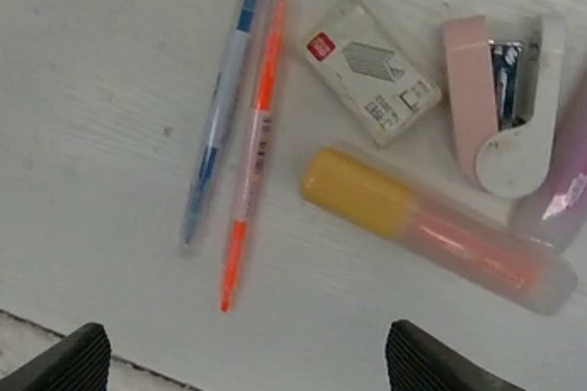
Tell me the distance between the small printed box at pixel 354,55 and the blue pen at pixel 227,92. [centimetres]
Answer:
5.4 cm
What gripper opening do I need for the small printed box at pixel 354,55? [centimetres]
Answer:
roughly 2.8 cm
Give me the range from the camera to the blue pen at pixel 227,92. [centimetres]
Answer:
Roughly 27.2 cm from the viewpoint.
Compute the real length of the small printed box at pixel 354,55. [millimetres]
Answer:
It comes to about 52 mm.
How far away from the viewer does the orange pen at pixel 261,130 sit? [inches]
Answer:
That's 10.8 in.
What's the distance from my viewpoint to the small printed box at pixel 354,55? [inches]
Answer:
The depth is 9.8 in.
